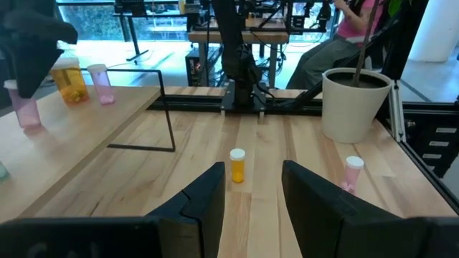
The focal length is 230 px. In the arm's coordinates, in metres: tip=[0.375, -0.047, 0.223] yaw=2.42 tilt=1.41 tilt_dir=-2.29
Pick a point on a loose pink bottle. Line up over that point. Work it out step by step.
Loose pink bottle: pixel (351, 173)
Spot straight below the gripper: below the image
Offset right in the image: about 0.187 m
Offset up in the image: about 0.217 m
Image right, in the arm's axes = (cos(yaw), sin(yaw)) = (cos(2.42), sin(2.42)) = (-0.751, 0.661)
Image up, in the arm's axes = (-sin(yaw), cos(yaw)) = (-0.661, -0.751)
Move = offset right * image right + offset up * image up = 0.187 * (-0.751, 0.661) + 0.217 * (-0.661, -0.751) = (-0.284, -0.039) m
Target = tip + move = (0.375, -0.047) + (-0.284, -0.039) = (0.091, -0.086) m
Distance to move = sqrt((-0.284)^2 + (-0.039)^2) = 0.287 m
Lined up before moving (within 0.02 m)? 0.287 >= 0.02, so no
